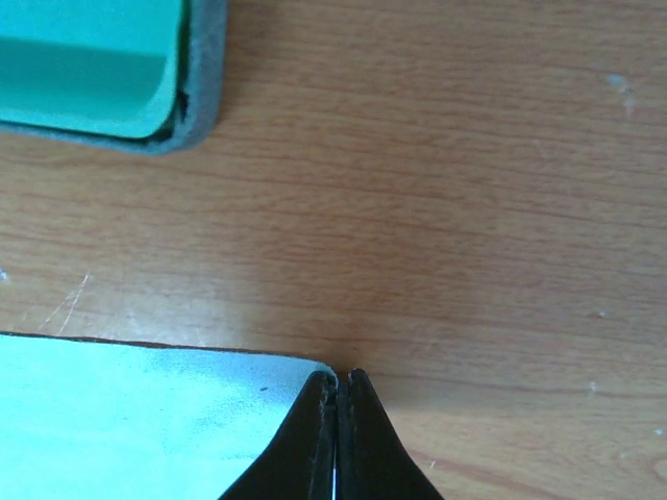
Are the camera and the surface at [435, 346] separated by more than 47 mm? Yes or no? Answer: yes
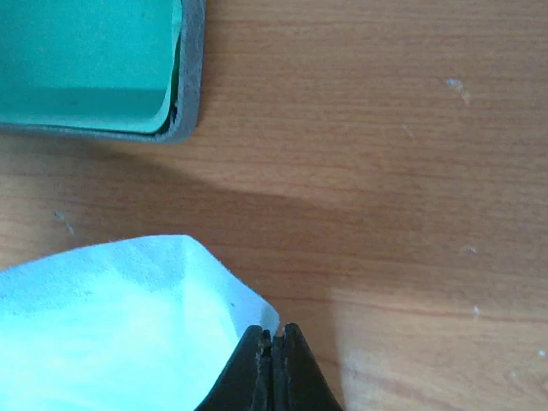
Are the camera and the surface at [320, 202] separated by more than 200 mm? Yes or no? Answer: no
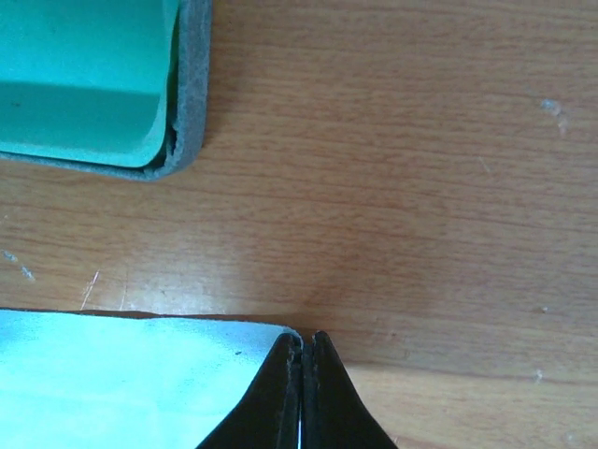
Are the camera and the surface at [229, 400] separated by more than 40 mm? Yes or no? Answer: yes
